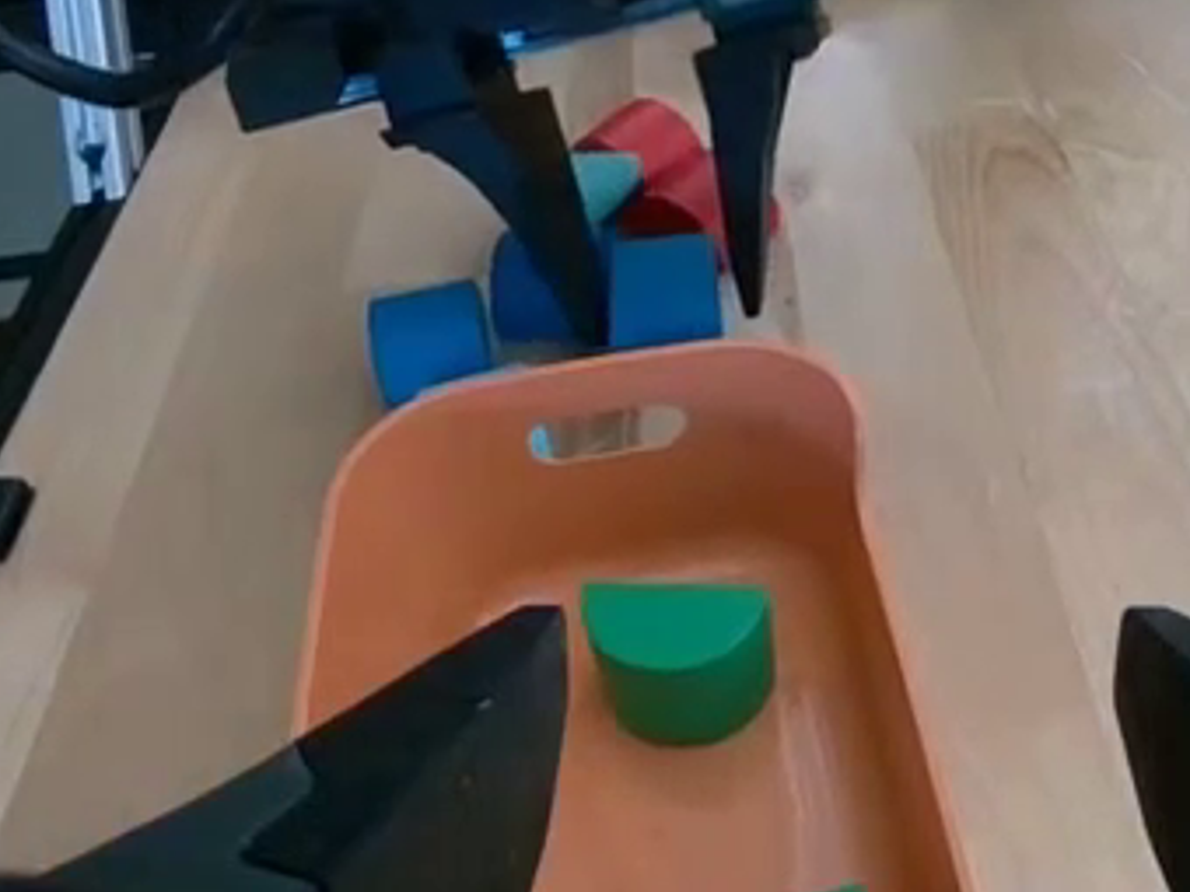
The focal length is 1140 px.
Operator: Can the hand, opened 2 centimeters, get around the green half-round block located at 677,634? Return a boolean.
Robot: false
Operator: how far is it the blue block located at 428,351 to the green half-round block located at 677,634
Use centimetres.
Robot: 12.6 centimeters
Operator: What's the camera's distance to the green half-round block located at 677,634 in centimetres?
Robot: 22.1 centimeters
